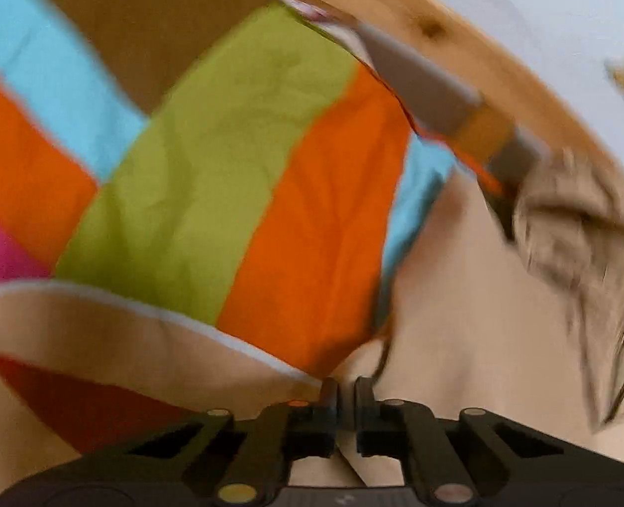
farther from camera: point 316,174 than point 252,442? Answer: Yes.
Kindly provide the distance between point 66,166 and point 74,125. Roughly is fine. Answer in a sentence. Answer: The direct distance between point 66,166 and point 74,125 works out to 17 millimeters.
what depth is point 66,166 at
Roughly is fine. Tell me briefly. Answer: The camera is separated from point 66,166 by 107 millimeters.
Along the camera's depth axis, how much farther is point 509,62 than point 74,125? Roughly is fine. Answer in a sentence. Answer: Along the depth axis, point 509,62 lies beyond point 74,125 by 182 millimeters.
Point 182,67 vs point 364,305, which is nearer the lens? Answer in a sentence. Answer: Looking at point 182,67 and point 364,305, what sits nearer the lens is point 182,67.
